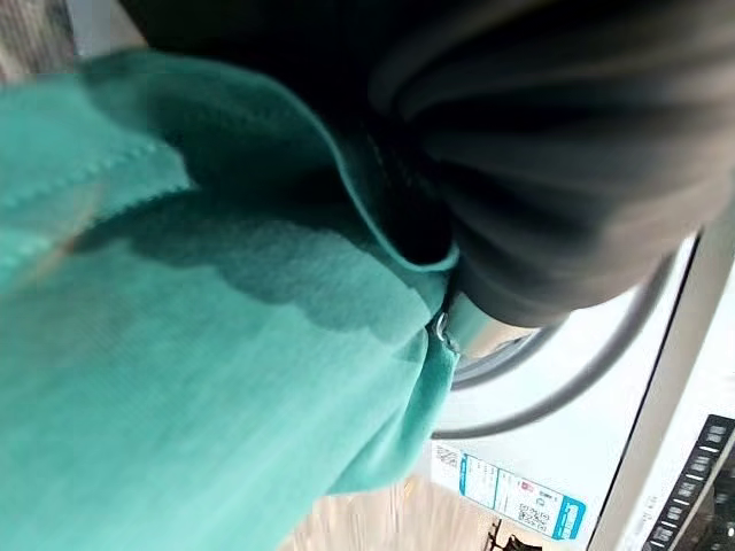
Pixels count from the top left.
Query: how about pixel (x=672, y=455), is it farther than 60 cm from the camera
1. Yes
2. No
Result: 2. No
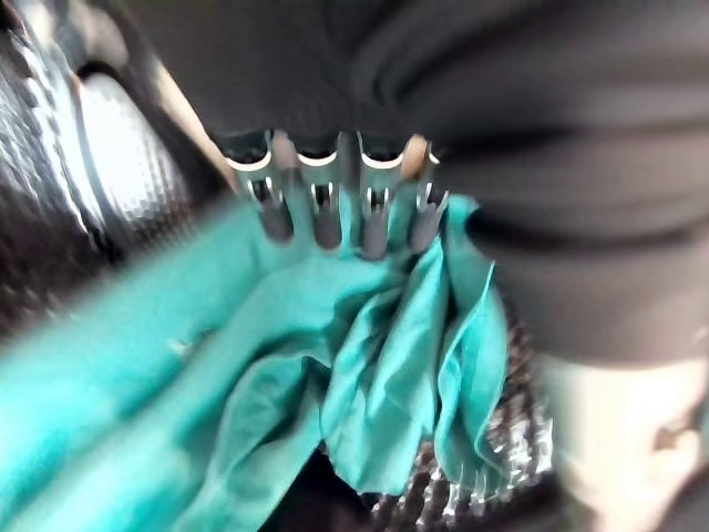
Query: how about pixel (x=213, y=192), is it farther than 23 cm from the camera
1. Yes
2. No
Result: 2. No
